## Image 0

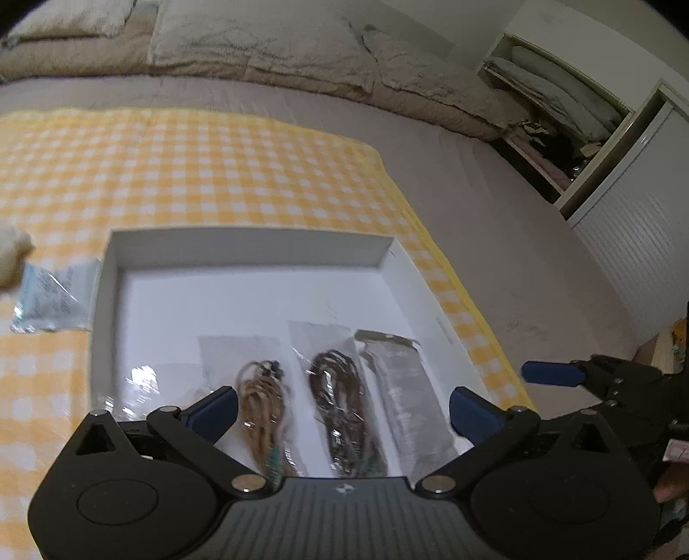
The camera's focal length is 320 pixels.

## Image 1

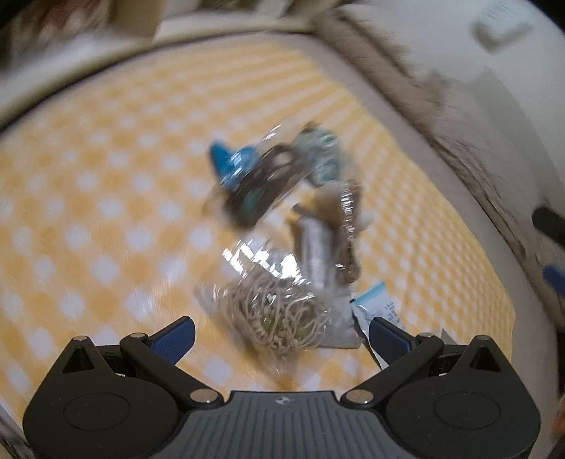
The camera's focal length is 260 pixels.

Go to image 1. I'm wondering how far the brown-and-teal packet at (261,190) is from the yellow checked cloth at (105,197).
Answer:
Just about 15.3 cm.
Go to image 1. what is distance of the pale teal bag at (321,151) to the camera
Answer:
Roughly 32.5 cm from the viewpoint.
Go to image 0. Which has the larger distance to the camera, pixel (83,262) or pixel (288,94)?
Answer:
That would be pixel (288,94).
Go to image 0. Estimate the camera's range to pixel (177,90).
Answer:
53.1 cm.
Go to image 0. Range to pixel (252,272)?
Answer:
Looks like 32.5 cm.
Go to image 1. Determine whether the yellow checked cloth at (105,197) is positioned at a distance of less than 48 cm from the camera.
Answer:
yes
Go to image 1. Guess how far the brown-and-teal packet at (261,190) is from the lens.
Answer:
The brown-and-teal packet at (261,190) sits about 26.1 cm away.
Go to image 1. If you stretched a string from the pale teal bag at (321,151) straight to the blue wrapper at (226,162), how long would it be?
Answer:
Approximately 13.4 cm.
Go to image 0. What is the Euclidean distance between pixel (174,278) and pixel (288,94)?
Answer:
Roughly 72.7 cm.
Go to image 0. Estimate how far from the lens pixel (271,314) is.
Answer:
Roughly 30.4 cm.
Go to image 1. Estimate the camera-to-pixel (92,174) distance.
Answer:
Estimated at 19.1 cm.
